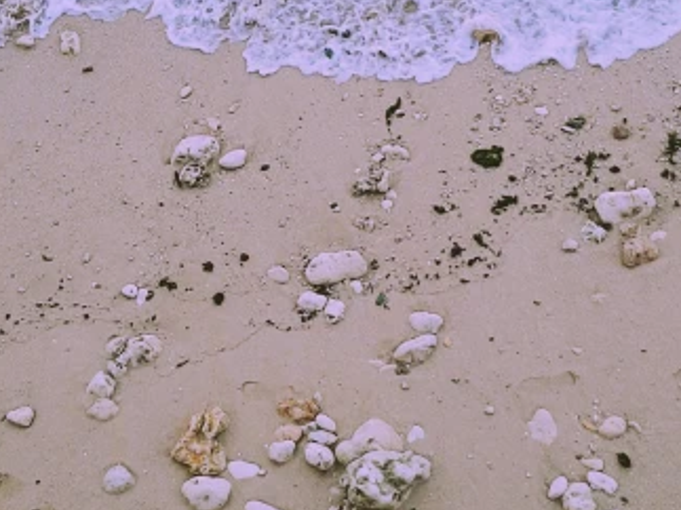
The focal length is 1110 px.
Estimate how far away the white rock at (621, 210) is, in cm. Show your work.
Edge pixels: (595, 212), (656, 204)
True span ≈ 30.2 cm
Span in the image = √((656 − 595)² + (212 − 204)²) = 62 px
Distance from the camera = focal length × true span ÷ span in the image = 1110 × 30.2 ÷ 62 = 540.7 cm
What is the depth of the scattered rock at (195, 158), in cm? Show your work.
Edge pixels: (195, 134), (195, 188)
True span ≈ 28.6 cm
Span in the image = 188 − 134 = 54 px
Distance from the camera = focal length × true span ÷ span in the image = 1110 × 28.6 ÷ 54 = 587.9 cm
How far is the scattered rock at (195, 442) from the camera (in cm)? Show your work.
Edge pixels: (204, 408), (204, 477)
True span ≈ 28.9 cm
Span in the image = 477 − 408 = 69 px
Distance from the camera = focal length × true span ÷ span in the image = 1110 × 28.9 ÷ 69 = 464.9 cm
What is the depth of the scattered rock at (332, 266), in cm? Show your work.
Edge pixels: (304, 273), (368, 264)
True span ≈ 30.9 cm
Span in the image = √((368 − 304)² + (273 − 264)²) = 65 px
Distance from the camera = focal length × true span ÷ span in the image = 1110 × 30.9 ÷ 65 = 527.7 cm
